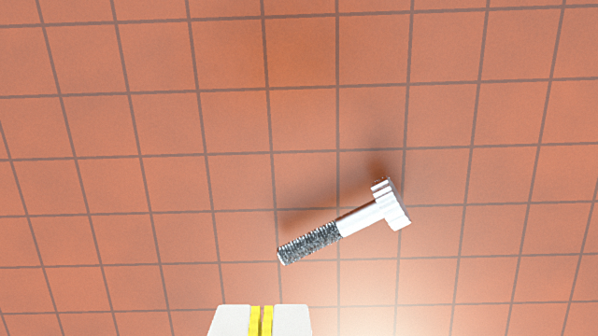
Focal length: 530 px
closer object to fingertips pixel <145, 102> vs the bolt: the bolt
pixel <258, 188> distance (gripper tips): 0.087 m
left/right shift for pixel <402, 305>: right 0.052 m
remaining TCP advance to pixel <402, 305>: 0.087 m
